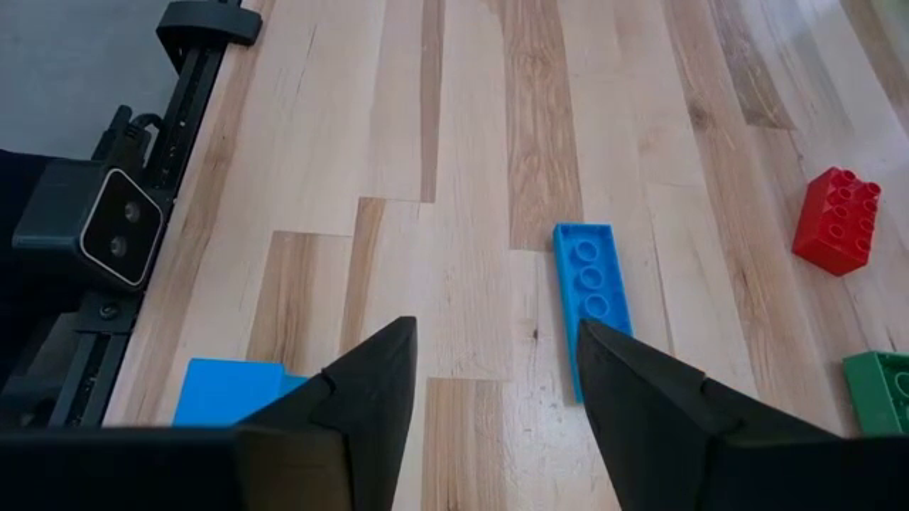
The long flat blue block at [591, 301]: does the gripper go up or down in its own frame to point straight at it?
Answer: Down.
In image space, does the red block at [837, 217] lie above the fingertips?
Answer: Yes.
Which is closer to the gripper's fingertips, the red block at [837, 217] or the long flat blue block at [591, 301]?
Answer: The long flat blue block.
